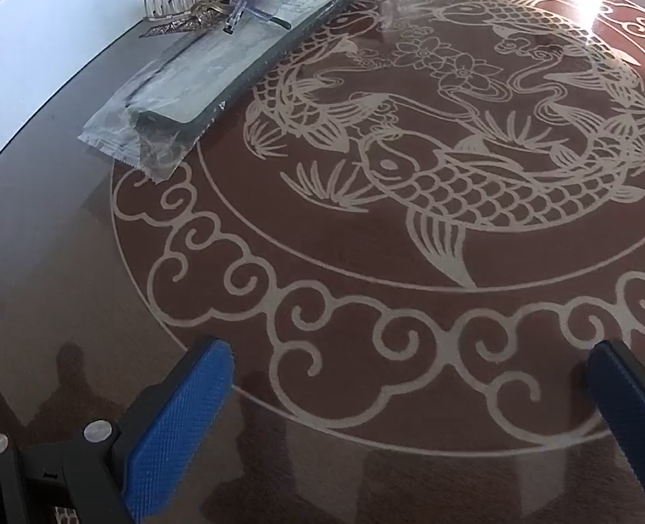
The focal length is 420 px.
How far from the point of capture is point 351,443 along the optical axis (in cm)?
11.1

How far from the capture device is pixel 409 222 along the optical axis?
0.143 meters

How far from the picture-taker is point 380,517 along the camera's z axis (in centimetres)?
9.9

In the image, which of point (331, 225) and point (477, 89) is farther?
point (477, 89)

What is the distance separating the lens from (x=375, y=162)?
0.161m

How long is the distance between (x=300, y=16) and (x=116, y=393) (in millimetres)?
211

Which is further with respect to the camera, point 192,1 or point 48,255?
point 192,1

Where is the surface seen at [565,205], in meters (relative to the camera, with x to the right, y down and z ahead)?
(0.085, -0.019, 0.131)

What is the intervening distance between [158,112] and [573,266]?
0.665ft

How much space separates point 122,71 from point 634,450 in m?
0.345

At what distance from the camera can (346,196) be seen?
0.511 ft

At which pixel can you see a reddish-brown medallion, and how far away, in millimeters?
(448, 132), 161 millimeters

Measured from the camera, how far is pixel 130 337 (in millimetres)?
147

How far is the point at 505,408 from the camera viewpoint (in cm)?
10.5

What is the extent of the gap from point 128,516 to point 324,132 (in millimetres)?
159

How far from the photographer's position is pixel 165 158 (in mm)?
192

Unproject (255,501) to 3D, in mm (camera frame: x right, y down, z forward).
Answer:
(-22, 70, 109)

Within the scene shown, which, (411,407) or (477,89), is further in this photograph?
(477,89)
